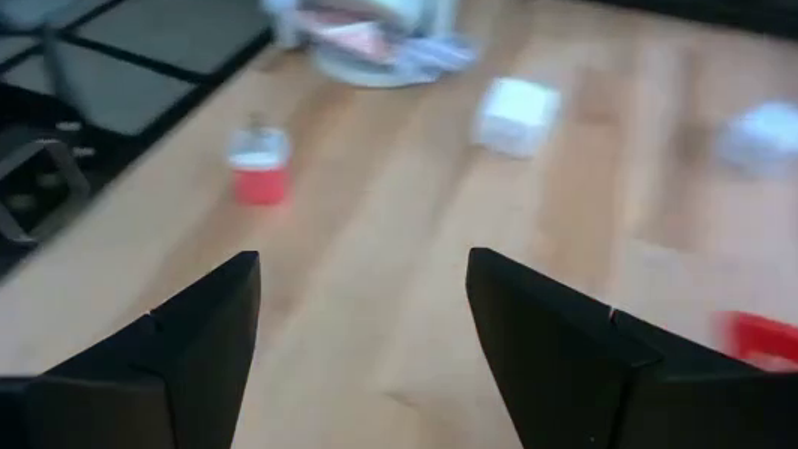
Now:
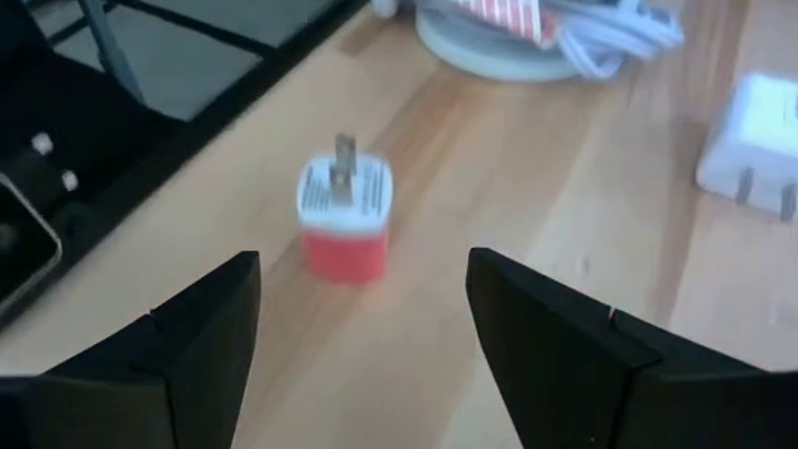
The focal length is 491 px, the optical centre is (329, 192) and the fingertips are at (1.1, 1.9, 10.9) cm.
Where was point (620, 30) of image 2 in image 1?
[432, 53]
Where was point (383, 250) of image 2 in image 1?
[282, 181]
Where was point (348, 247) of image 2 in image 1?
[260, 177]
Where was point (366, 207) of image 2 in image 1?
[270, 152]
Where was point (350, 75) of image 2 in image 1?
[267, 86]
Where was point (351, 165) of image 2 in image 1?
[260, 130]
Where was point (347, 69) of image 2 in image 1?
[265, 82]
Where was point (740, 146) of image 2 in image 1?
[489, 117]
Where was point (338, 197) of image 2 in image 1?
[252, 148]
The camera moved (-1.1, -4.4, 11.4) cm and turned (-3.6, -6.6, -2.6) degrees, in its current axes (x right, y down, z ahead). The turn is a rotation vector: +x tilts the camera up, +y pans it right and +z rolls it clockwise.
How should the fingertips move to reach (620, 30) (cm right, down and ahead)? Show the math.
Same point in image 1: (432, 53)
Lens distortion: small
With the camera's turn undone = (432, 53) rotated by (3.6, 6.6, 2.6) degrees = (503, 20)
Shift in x = 503 - 620 = -117 px
Pixels from centre = 503 - 329 = 174 px
Depth = (focal length · move right - pixels from centre · move ahead) / shift = (491 · (-1.1) - 174 · 11.4) / (-117) = (-540.1 - 1983.6) / (-117) = -2523.7 / (-117) = 21.6 cm
Right of the camera ≈ 13.0 cm
Down from the camera ≈ -7.1 cm
Offset = (right, down, depth) - fingertips = (13.0, -7.1, 21.6) - (1.1, 1.9, 10.9) = (11.9, -9.0, 10.7) cm
Would closing now pinch that exact spot? no
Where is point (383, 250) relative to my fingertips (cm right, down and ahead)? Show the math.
Same point in image 1: (282, 181)
Lens distortion: small
With the camera's turn undone = (282, 181) rotated by (3.6, 6.6, 2.6) degrees = (340, 149)
Shift in y = 149 - 250 = -101 px
Pixels from centre = 149 - 192 = -43 px
Depth = (focal length · move down - pixels from centre · move ahead) / shift = (491 · (-4.4) - (-43) · 11.4) / (-101) = (-2160.4 - (-490.2)) / (-101) = -1670.2 / (-101) = 16.5 cm
Right of the camera = (x - centre x) · depth / focal length = (383 - 329) · 16.5 / 491 = 1.8 cm
Down from the camera = (y - centre y) · depth / focal length = (250 - 192) · 16.5 / 491 = 1.9 cm
Offset = (right, down, depth) - fingertips = (1.8, 1.9, 16.5) - (1.1, 1.9, 10.9) = (0.7, 0.0, 5.6) cm
Would closing now pinch that exact spot? no
